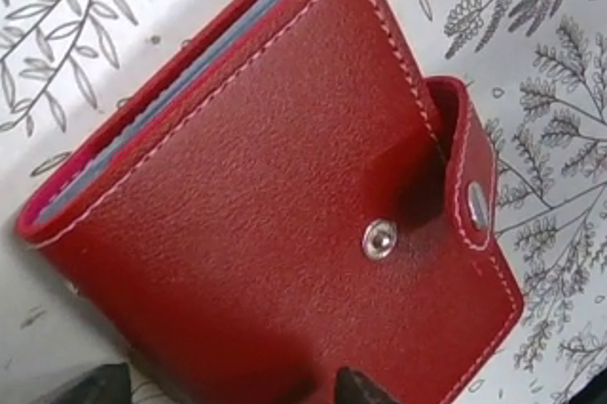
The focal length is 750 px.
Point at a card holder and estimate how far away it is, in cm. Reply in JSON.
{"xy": [275, 220], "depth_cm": 13.8}
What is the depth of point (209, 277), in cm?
13.6
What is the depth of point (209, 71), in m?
0.12
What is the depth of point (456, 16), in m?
0.17
